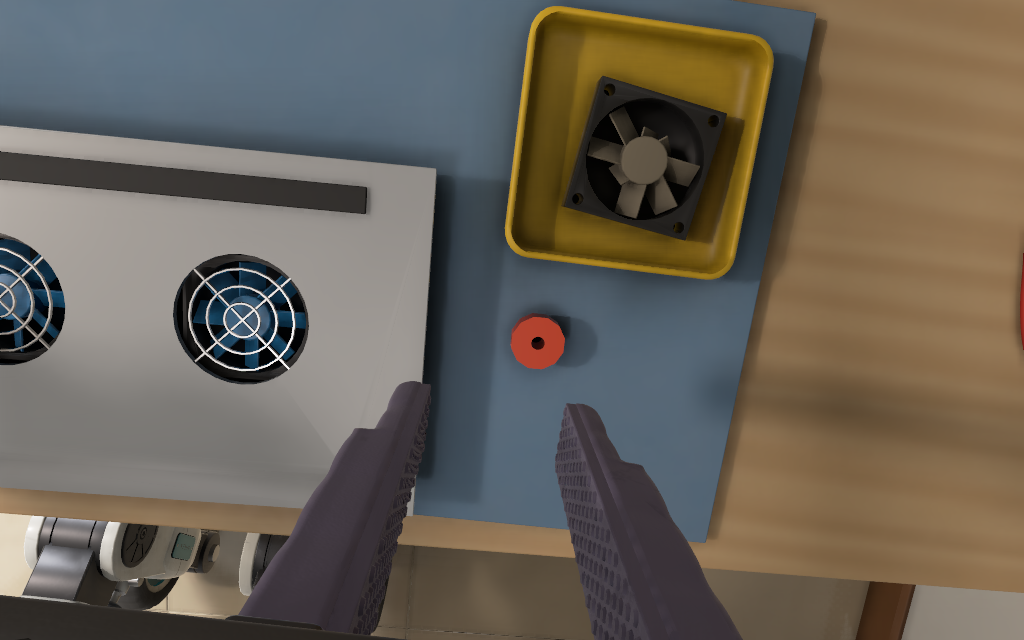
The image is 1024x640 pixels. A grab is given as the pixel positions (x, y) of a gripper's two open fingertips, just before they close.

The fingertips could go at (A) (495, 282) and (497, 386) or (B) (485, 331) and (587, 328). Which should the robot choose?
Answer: B

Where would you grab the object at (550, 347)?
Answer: [[492, 351], [581, 323]]

